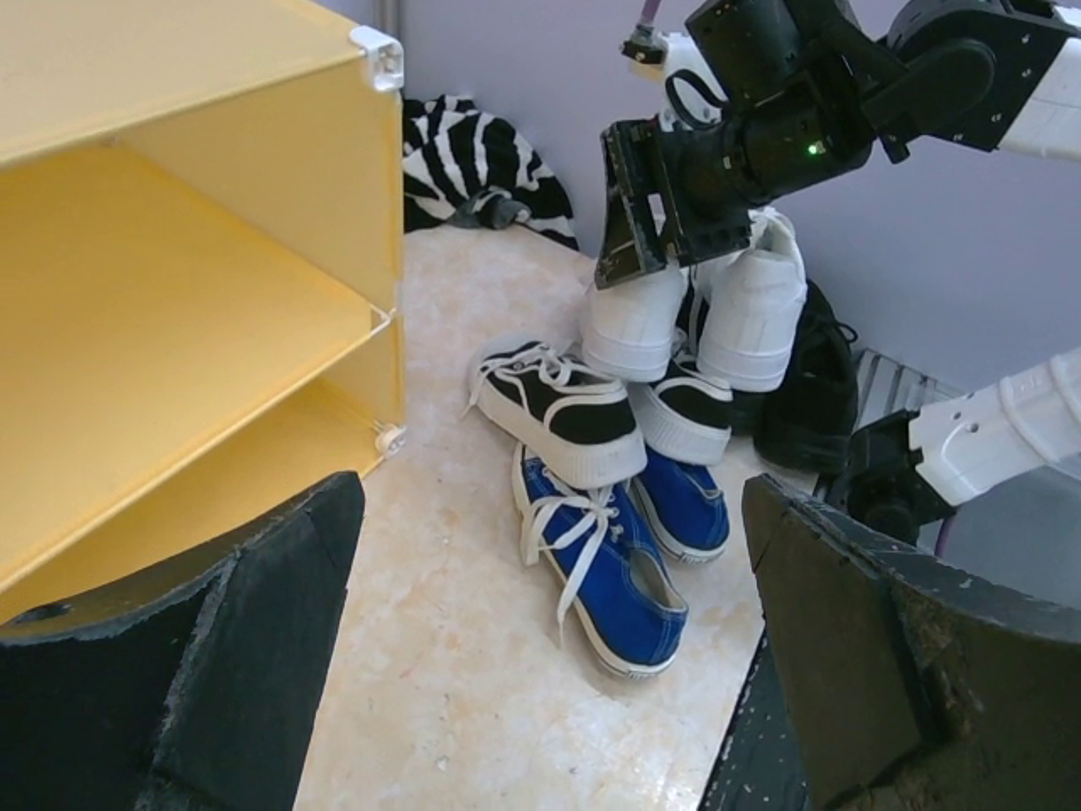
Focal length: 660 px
Question: 5 cm wide hole, the black-and-white shoe at 564,409 pass or not
Reply YES or NO.
Answer: NO

Question: Could you estimate how far the blue sneaker at 595,539 is from the camera? Tell me briefly.
Answer: About 52.0 cm.

Question: Can you estimate how far the blue sneaker at 595,539 is from the black-and-white shoe at 564,409? Tell me briefly.
Answer: Approximately 10.5 cm.

